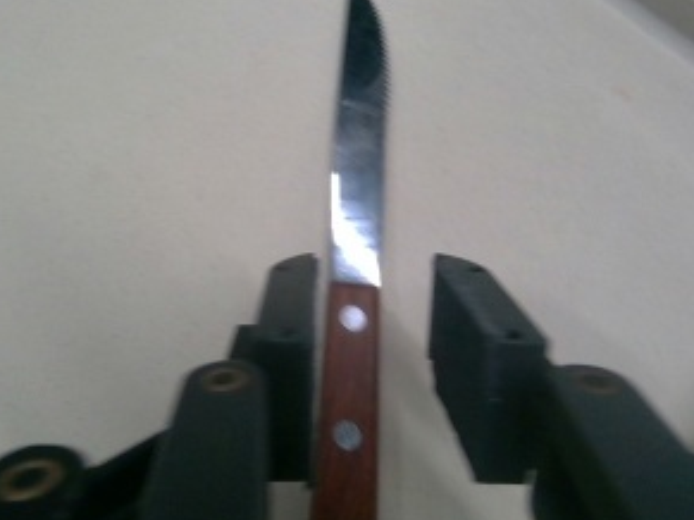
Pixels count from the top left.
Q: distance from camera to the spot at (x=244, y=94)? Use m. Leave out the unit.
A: 0.165
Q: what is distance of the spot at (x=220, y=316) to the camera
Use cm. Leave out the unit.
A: 14.1
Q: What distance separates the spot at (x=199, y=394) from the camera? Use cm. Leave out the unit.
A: 6.5
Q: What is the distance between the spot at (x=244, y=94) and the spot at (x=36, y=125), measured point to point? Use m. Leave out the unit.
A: 0.069
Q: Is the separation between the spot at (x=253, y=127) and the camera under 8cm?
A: No
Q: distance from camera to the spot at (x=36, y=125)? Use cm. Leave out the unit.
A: 16.4
